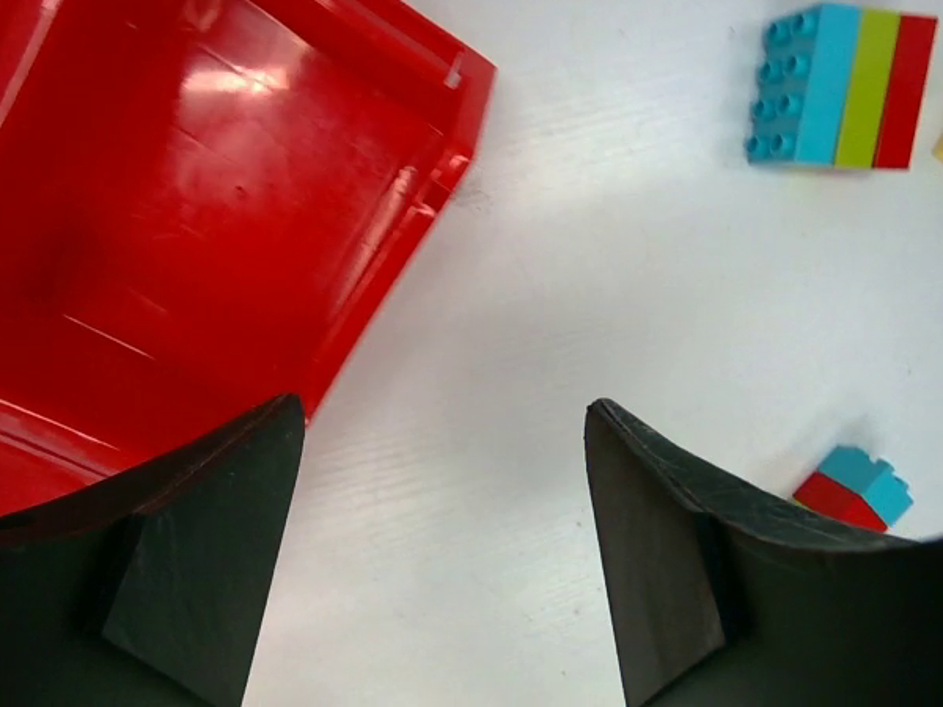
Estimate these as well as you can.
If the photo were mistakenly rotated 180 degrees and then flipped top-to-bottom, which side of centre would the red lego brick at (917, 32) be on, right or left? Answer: left
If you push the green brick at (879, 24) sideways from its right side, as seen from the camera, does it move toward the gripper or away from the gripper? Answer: toward the gripper
